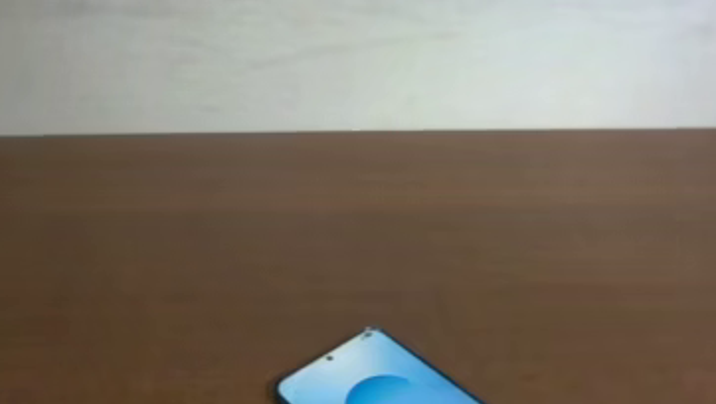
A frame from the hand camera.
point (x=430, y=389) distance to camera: 33 cm
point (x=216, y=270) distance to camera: 43 cm
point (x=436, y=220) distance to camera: 50 cm
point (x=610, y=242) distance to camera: 48 cm
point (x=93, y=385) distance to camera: 33 cm
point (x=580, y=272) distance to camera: 45 cm
